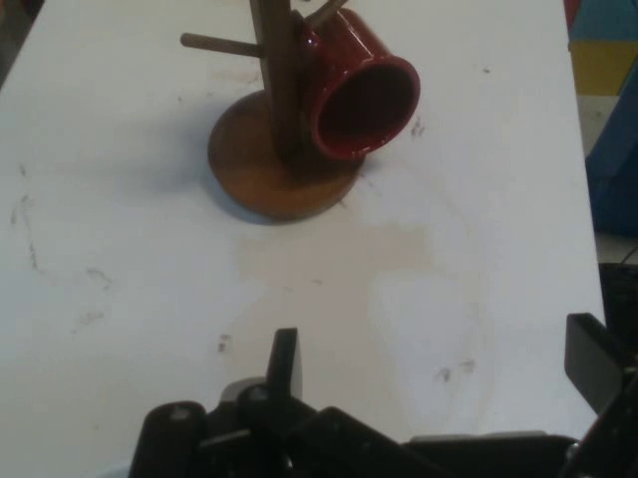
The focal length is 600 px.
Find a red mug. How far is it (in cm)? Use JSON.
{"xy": [360, 90], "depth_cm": 53.9}
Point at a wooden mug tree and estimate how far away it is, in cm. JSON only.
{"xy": [264, 159], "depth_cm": 54.9}
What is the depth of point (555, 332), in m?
0.477
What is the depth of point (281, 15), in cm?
41.4
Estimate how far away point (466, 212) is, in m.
0.536
